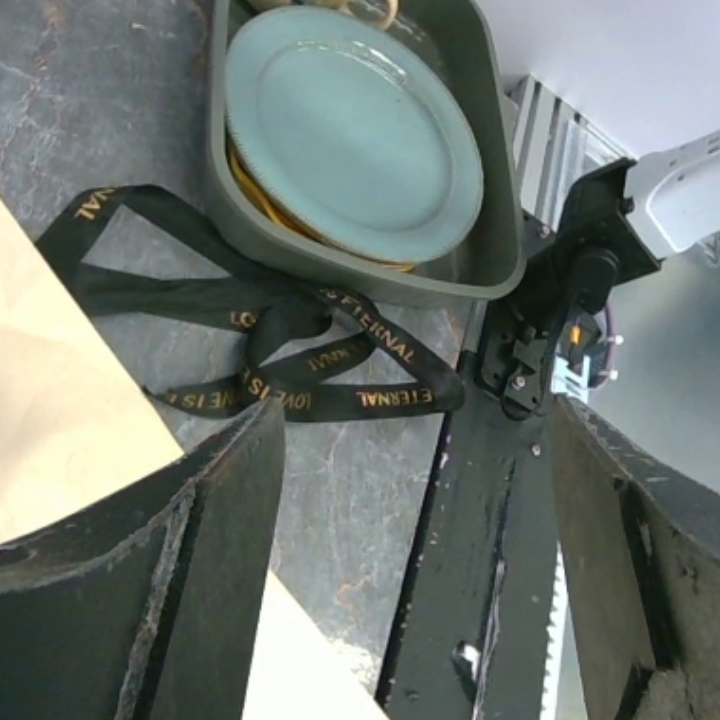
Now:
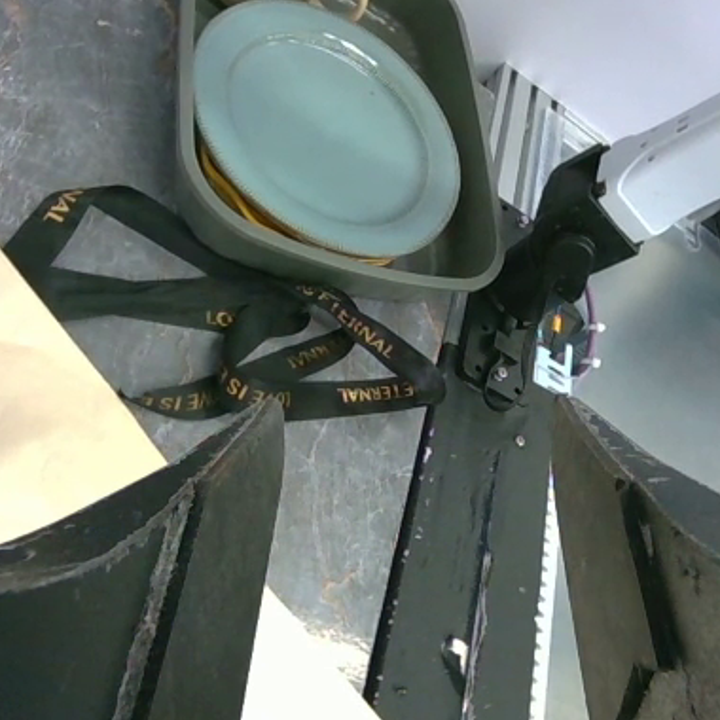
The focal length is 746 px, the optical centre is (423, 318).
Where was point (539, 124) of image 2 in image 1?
[561, 135]
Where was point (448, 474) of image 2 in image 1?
[463, 481]
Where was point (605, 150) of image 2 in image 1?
[631, 165]
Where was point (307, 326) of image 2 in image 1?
[329, 329]
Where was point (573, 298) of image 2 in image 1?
[594, 310]
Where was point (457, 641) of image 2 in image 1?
[469, 647]
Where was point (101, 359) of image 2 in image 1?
[127, 355]
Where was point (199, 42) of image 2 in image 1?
[231, 47]
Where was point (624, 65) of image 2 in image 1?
[648, 79]
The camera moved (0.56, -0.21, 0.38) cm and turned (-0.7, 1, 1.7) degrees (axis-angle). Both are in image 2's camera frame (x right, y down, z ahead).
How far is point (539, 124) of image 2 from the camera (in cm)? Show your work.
In image 1: (561, 135)
Lens distortion: small
With the camera's turn undone = (561, 135) rotated by (0.7, -1, -1.7) degrees = (542, 122)
Parallax in x = 542 - 539 = 3 px, too small to triangulate
Depth by eye ≈ 80.4 cm
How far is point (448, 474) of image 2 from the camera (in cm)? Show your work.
In image 1: (463, 481)
Lens distortion: small
With the camera's turn undone = (463, 481) rotated by (0.7, -1, -1.7) degrees = (455, 470)
Parallax in x = 455 - 448 = 7 px, too small to triangulate
Depth by eye ≈ 52.7 cm
